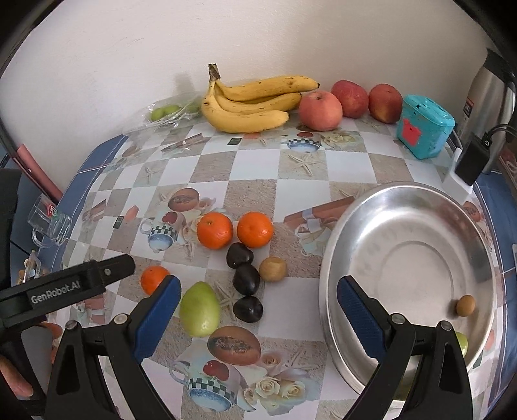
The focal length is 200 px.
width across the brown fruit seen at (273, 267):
2.5 cm.
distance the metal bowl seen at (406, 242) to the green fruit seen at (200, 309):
22.3 cm.
